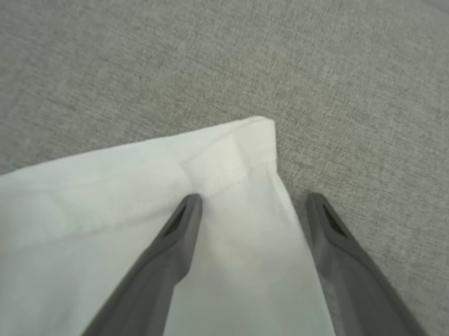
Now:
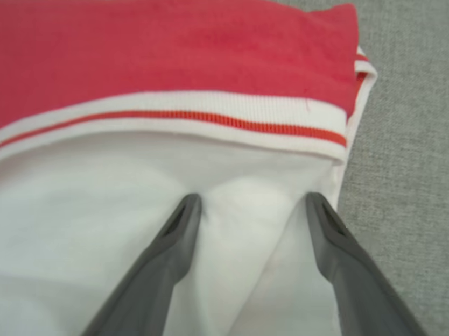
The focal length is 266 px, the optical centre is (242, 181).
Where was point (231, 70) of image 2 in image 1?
out of view
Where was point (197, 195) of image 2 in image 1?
moved
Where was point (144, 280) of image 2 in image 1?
on the gripper
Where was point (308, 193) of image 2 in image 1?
moved
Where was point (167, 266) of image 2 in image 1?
on the gripper
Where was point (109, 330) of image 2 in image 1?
on the gripper
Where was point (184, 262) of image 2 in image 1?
on the gripper
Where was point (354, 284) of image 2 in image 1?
on the gripper
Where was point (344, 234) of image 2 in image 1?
on the gripper
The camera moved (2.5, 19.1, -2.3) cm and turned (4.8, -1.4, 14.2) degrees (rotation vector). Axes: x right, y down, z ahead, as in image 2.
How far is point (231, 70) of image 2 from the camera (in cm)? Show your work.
In image 1: out of view, so can't triangulate
Depth ≈ 9.0 cm
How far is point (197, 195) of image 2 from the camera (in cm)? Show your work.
In image 1: it moved, so can't triangulate
Depth ≈ 9.8 cm
